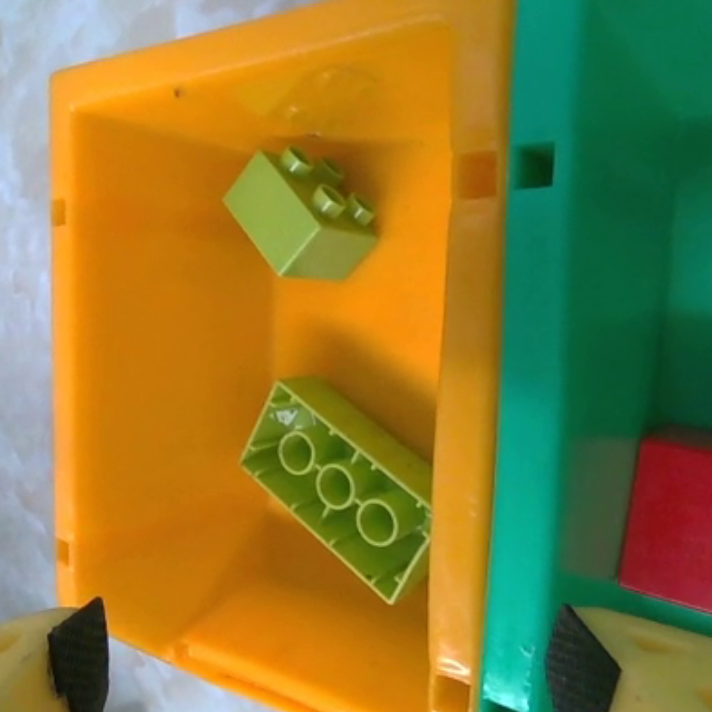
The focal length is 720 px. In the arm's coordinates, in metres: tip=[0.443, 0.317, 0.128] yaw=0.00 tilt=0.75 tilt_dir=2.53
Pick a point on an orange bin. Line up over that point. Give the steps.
Orange bin: at (158, 384)
Spot straight below the gripper: (451, 571)
Gap right in the picture ≈ -0.105 m
Gap up in the picture ≈ 0.027 m
Picture right, in the arm's axes = (cos(yaw), sin(yaw)) = (cos(0.00), sin(0.00)) = (1.000, 0.000)
Picture up, in the arm's axes = (-sin(yaw), cos(yaw)) = (0.000, 1.000)
Move = gap right × picture right + gap up × picture up = -0.105 × (1.000, 0.000) + 0.027 × (0.000, 1.000) = (-0.105, 0.027) m
New position = tip + move = (0.443, 0.317) + (-0.105, 0.027) = (0.338, 0.344) m
Length of the move = √((-0.105)² + 0.027²) = 0.108 m
Lined up to begin with (within 0.02 m)? 0.108 ≥ 0.02, so no
